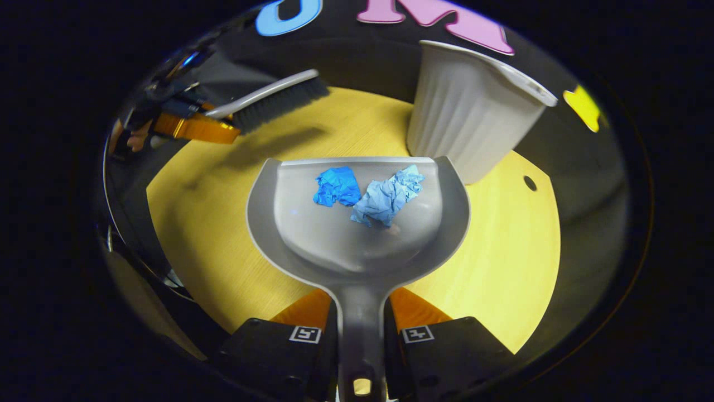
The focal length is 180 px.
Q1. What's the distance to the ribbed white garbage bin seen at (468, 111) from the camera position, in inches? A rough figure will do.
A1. 6 inches

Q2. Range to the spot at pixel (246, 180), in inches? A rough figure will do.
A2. 10 inches

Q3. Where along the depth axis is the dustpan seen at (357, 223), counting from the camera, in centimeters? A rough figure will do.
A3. 17 centimeters

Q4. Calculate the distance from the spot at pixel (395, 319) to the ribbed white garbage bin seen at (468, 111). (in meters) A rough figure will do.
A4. 0.24 meters

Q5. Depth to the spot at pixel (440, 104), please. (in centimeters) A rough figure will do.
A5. 17 centimeters

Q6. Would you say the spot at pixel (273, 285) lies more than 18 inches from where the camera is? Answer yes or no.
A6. no

